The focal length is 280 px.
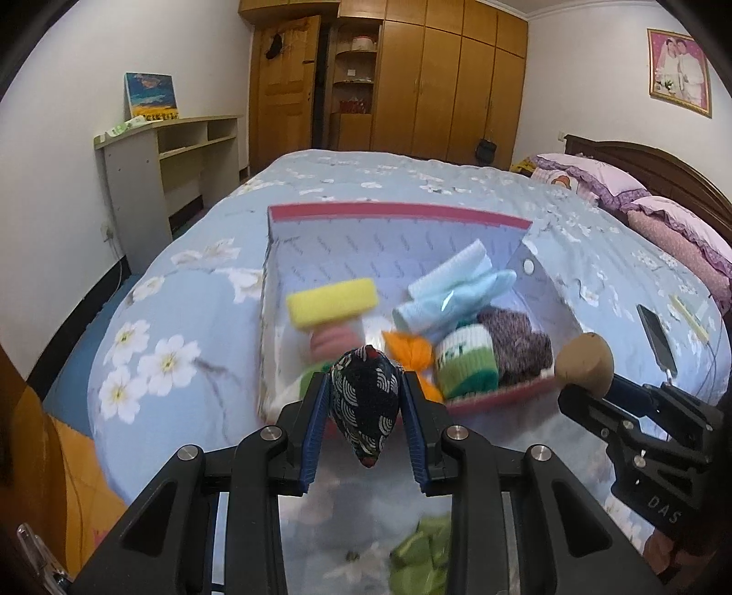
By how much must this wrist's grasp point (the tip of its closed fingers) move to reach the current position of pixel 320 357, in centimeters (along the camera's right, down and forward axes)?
(-3.3, 0.1, 6.5)

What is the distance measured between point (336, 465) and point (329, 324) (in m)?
0.103

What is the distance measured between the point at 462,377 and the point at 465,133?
3103mm

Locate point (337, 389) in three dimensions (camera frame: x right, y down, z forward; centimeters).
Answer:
(-1.2, 3.2, 10.8)

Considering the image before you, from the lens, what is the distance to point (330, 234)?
25.2 centimetres

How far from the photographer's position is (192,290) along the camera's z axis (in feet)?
0.861

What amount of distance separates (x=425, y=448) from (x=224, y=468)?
0.192ft

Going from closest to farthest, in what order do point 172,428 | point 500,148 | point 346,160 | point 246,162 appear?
point 172,428 < point 346,160 < point 500,148 < point 246,162

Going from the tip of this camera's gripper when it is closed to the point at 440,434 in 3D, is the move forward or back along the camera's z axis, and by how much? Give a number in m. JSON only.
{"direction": "back", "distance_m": 0.052}

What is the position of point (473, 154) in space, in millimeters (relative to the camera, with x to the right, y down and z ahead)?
(1162, -1672, 2581)

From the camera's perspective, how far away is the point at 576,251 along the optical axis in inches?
18.74

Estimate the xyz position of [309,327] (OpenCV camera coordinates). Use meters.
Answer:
(-0.041, 0.014, 0.203)

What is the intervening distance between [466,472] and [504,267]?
318 millimetres

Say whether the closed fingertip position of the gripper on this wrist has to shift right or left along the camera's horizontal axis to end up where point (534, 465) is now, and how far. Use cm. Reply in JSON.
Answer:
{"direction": "right", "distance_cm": 4.6}

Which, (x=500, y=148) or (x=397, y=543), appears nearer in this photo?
(x=397, y=543)

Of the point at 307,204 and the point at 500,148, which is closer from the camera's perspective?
the point at 307,204

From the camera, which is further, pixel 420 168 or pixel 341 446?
pixel 420 168

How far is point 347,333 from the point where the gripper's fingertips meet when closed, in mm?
78

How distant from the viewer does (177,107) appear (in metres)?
1.232

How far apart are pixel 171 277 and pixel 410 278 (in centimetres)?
28.8

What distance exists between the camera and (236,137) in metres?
1.663

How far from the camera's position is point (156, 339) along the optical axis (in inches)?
8.35

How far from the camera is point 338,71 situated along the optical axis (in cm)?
232.2

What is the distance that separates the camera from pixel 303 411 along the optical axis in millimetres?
90

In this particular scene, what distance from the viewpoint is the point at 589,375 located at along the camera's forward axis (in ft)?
0.366

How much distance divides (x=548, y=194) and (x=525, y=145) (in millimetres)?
1970

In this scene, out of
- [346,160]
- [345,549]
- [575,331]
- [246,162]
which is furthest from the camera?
[246,162]
